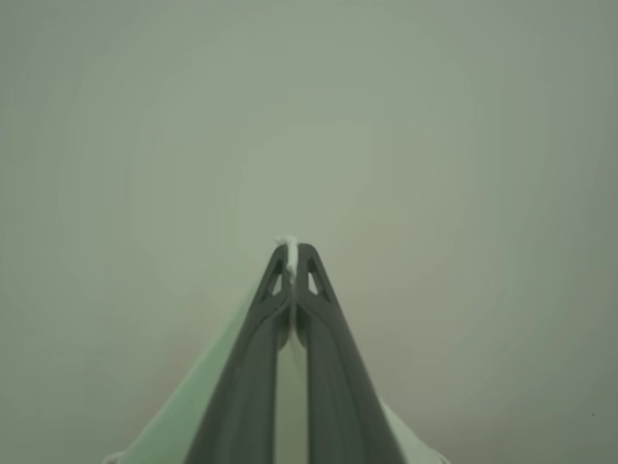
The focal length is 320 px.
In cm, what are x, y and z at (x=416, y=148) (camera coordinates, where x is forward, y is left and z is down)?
(38.2, -12.8, -9.9)

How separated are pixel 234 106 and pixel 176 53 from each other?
0.078m

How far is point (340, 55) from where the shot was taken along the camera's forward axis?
35.0 centimetres

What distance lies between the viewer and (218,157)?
332 millimetres

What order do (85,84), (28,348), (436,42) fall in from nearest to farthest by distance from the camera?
(28,348), (85,84), (436,42)

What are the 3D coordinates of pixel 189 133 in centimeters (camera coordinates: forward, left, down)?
(32.3, 12.6, -10.4)

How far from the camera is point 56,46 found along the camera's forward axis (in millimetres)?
288

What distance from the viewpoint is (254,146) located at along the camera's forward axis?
0.339 meters

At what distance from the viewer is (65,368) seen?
21.4 cm

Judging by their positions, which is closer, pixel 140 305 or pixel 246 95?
pixel 140 305

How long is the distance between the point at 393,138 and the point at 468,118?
99 millimetres

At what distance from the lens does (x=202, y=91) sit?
12.79 inches

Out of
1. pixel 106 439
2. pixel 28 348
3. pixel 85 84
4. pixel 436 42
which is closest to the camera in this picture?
pixel 28 348

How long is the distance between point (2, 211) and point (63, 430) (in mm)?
174

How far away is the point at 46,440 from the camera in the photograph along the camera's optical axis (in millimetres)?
214

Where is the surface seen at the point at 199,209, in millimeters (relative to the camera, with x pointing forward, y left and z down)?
(328, 117, -24)

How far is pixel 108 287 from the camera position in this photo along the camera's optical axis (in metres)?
0.219

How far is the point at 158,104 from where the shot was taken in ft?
1.035

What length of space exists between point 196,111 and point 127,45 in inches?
3.61

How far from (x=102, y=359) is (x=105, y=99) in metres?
0.248

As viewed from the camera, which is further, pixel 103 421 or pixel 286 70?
pixel 286 70

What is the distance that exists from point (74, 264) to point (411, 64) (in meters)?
0.391
